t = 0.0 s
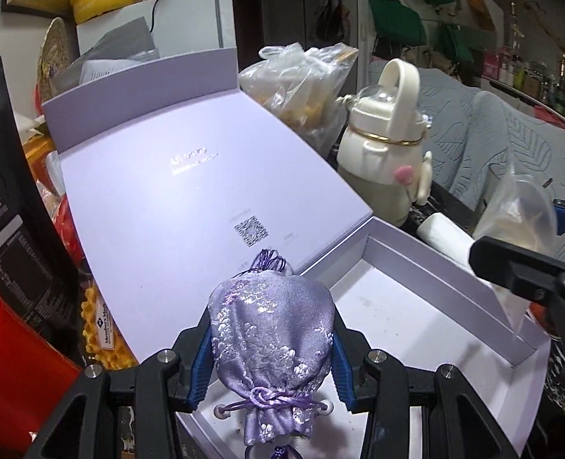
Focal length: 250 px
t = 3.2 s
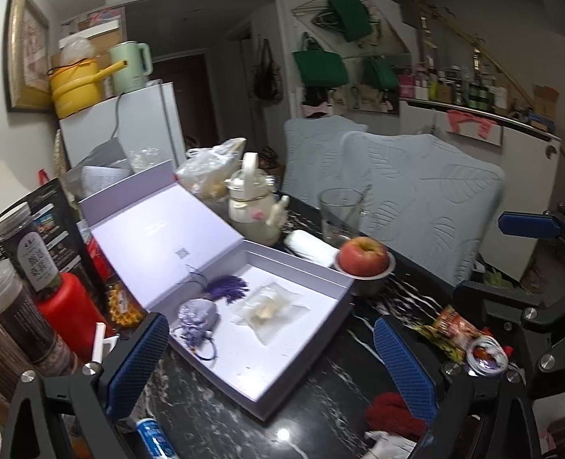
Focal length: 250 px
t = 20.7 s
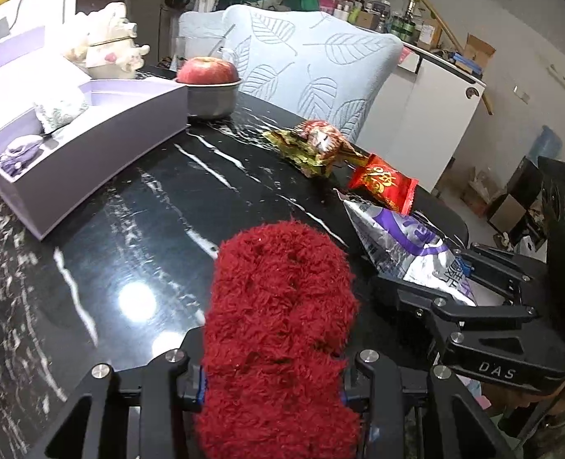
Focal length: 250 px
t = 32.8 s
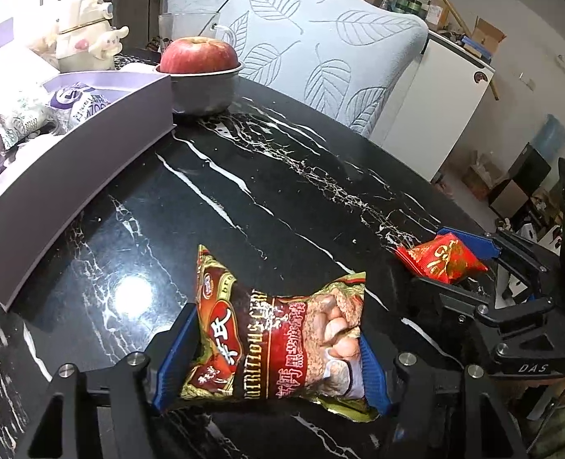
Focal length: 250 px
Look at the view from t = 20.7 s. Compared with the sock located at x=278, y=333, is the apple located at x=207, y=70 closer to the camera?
No
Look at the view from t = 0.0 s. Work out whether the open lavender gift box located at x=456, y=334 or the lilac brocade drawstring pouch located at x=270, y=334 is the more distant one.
The open lavender gift box
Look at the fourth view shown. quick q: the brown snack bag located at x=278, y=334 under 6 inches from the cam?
Yes
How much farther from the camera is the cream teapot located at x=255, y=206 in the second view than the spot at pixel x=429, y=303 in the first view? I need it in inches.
10.3 inches
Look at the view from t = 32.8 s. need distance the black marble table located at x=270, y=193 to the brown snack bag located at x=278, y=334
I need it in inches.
4.7 inches
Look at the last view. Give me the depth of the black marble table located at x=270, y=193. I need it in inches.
7.3 inches
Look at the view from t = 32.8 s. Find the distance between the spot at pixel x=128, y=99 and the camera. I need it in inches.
5.7 inches
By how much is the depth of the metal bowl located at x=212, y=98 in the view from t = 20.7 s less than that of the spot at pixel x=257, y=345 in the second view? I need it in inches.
2.0 inches
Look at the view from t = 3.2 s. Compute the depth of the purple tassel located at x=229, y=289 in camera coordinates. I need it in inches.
16.4 inches
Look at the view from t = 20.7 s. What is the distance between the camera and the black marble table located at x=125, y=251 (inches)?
5.9 inches
